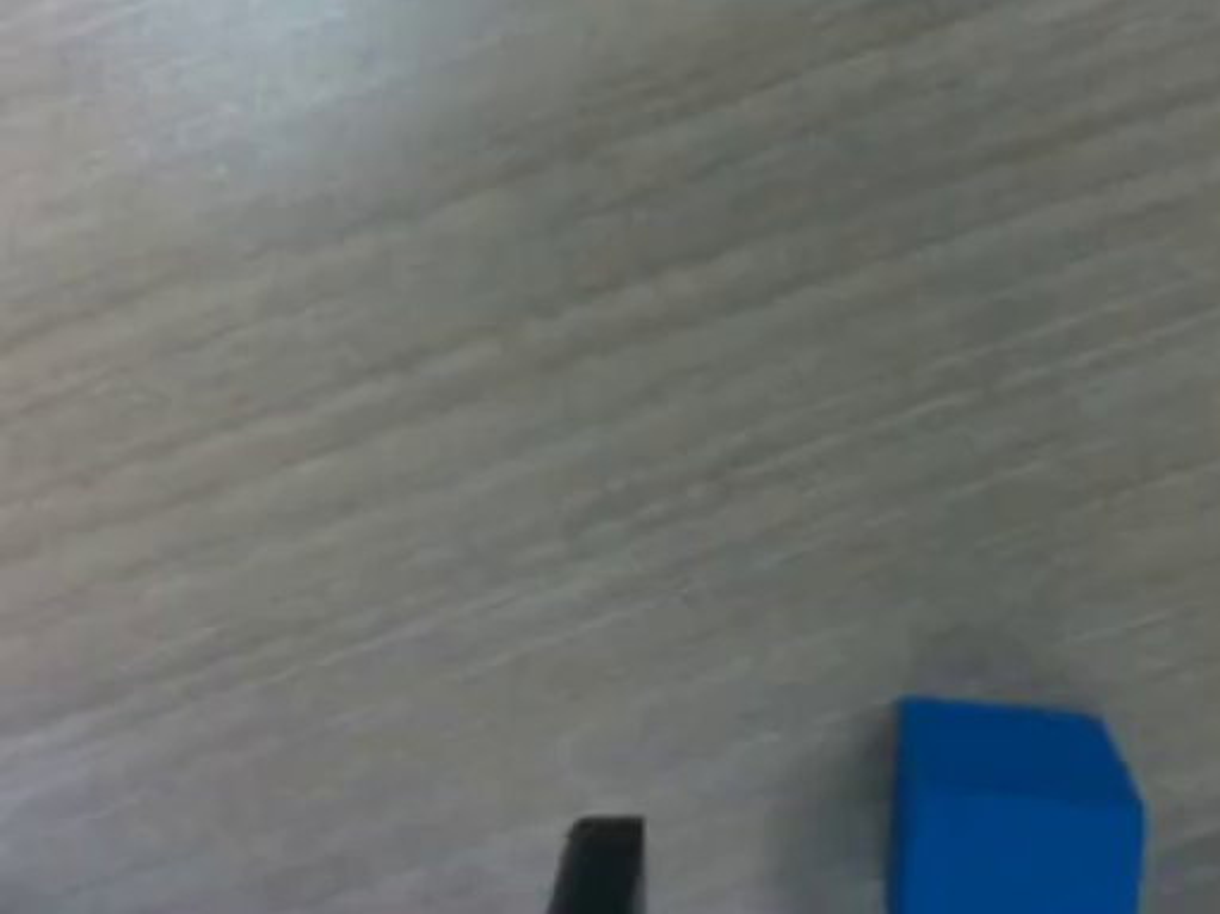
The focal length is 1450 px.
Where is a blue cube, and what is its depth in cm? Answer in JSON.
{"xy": [1020, 812], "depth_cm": 15.8}
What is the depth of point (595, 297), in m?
0.176
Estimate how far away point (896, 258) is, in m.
0.175
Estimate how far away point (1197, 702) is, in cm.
18.2
